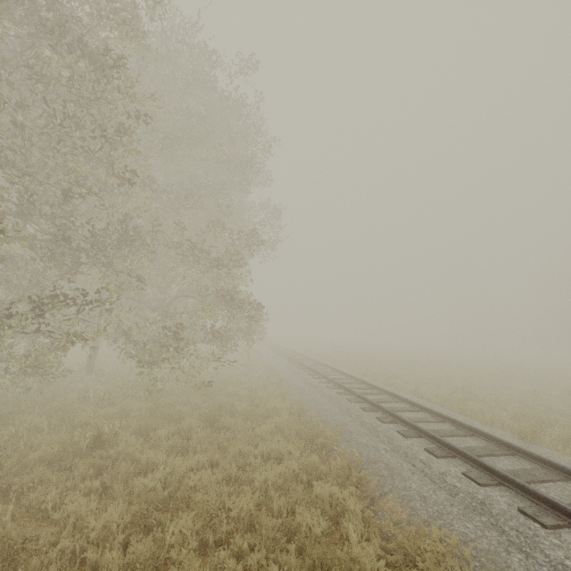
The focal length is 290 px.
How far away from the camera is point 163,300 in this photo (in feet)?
43.9

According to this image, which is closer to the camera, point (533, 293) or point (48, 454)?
point (48, 454)

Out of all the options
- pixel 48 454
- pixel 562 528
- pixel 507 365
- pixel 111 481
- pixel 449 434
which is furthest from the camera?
pixel 507 365

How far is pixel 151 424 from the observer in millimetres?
7828

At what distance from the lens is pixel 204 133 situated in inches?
452

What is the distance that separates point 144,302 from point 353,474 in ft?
36.9

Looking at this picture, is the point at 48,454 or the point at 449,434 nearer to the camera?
the point at 48,454

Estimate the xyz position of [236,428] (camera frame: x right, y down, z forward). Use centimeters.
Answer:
(-137, 403, 803)

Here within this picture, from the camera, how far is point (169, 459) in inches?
229

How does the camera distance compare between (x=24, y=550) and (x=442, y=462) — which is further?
(x=442, y=462)

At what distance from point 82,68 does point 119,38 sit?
5.06 feet

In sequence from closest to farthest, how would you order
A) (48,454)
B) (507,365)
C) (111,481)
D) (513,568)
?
(513,568)
(111,481)
(48,454)
(507,365)

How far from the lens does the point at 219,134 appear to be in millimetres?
11055

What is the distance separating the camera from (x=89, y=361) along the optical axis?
545 inches

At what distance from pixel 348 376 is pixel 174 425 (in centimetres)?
971

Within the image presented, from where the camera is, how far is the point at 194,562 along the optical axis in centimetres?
343

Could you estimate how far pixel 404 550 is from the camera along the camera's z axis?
3.74 meters

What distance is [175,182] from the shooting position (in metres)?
14.3

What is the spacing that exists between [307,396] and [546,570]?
844 centimetres

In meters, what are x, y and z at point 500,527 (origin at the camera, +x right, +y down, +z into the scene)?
(3.15, 3.54, 4.18)

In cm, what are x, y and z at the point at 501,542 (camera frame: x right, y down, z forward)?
(299, 355, 395)
